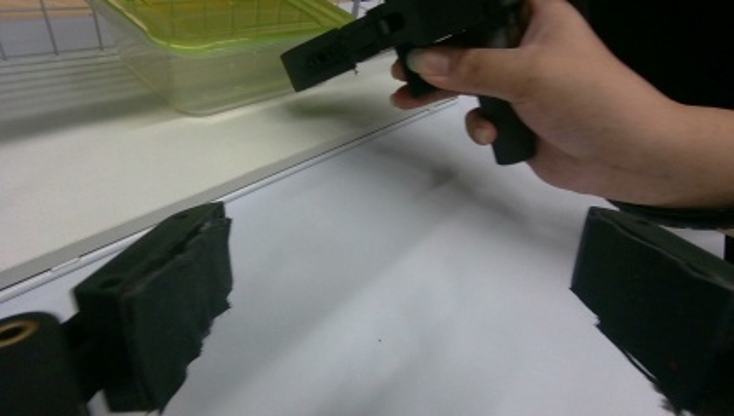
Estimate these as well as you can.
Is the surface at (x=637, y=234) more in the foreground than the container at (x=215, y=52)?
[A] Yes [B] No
[A]
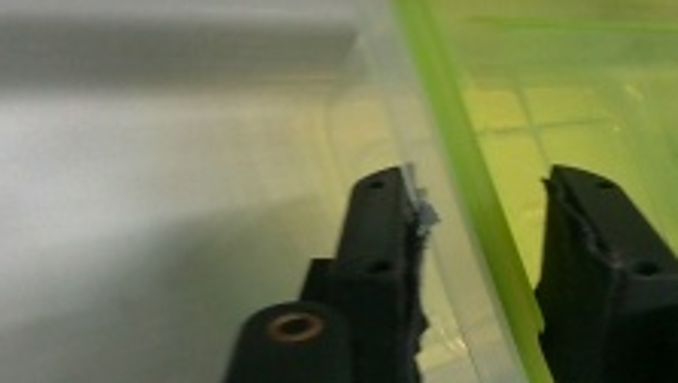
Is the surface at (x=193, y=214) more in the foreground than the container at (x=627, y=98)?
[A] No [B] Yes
[B]
